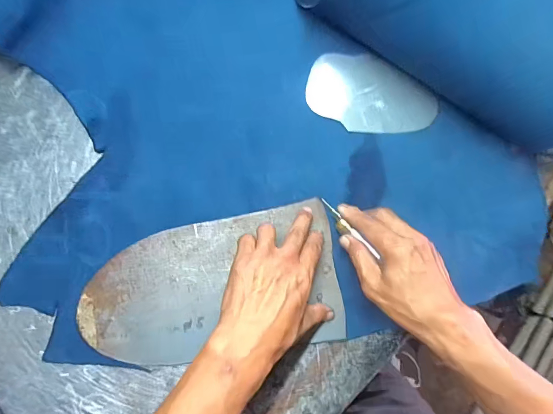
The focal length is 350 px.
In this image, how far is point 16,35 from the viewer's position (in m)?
0.367

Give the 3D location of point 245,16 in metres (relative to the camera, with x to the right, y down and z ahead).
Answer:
(-0.038, -0.233, 0.430)

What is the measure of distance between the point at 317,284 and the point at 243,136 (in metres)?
0.191

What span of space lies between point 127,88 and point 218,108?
0.107 m

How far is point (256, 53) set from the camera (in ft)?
1.390

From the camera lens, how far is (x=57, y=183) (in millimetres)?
395

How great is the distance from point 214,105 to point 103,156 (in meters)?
0.138

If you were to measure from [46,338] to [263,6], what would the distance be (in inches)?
17.92

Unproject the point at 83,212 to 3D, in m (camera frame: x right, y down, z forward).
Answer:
(-0.208, 0.006, 0.379)

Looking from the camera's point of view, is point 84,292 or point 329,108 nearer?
point 84,292

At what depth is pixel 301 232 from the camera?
366mm

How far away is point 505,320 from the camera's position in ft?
4.463

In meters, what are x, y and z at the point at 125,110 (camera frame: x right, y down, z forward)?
(-0.174, -0.111, 0.403)

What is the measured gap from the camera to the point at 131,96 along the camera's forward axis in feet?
1.330

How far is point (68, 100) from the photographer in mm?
401

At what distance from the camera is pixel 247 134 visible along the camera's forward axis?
1.344 ft

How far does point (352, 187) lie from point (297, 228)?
92 mm

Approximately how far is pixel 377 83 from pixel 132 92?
0.947 ft

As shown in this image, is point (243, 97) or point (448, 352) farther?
point (243, 97)

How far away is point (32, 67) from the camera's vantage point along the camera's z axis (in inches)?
15.91

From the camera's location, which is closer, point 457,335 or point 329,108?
point 457,335
